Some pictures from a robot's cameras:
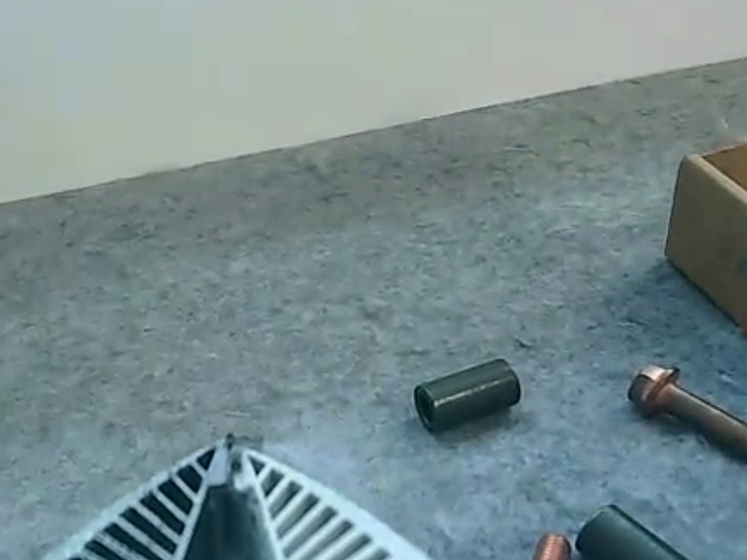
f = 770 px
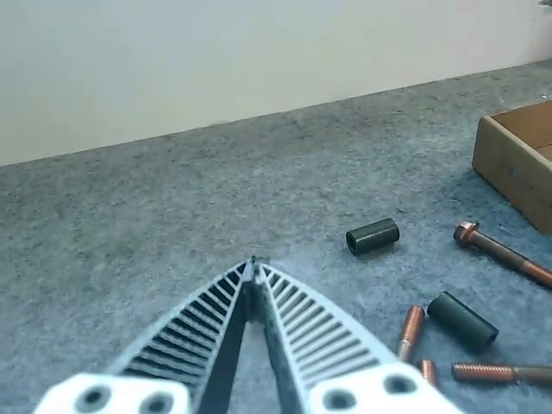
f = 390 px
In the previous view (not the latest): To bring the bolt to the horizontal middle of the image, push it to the left.
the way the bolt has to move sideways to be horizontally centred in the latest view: left.
